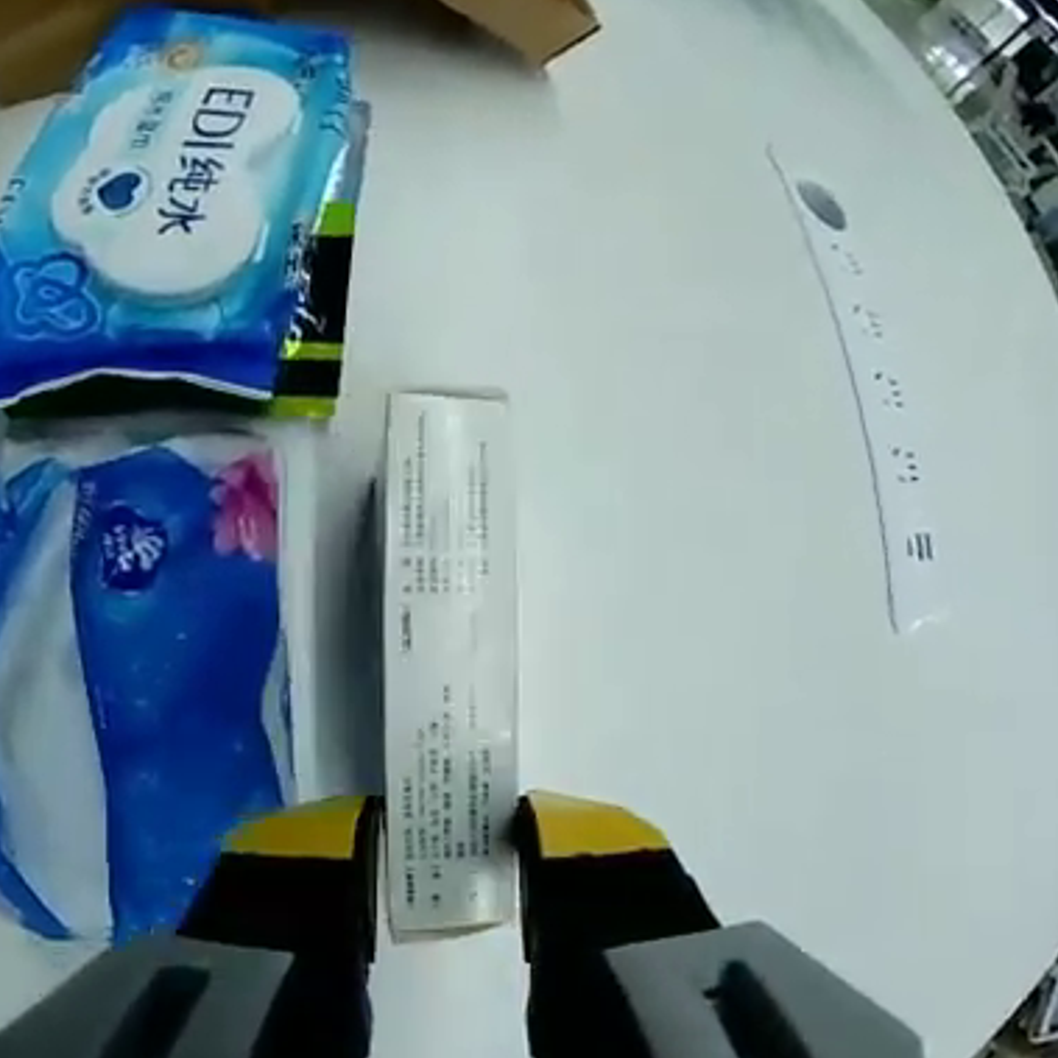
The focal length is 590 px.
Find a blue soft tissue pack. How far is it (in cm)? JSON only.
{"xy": [124, 690], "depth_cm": 10.2}
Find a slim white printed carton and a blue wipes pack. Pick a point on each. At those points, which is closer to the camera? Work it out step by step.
Slim white printed carton: pixel (450, 607), depth ≈ 11.7 cm
Blue wipes pack: pixel (152, 216), depth ≈ 14.0 cm
Compare the depths: 11.7 < 14.0
Answer: slim white printed carton
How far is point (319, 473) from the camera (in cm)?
17.8
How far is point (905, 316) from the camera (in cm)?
26.1
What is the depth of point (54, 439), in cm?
16.3
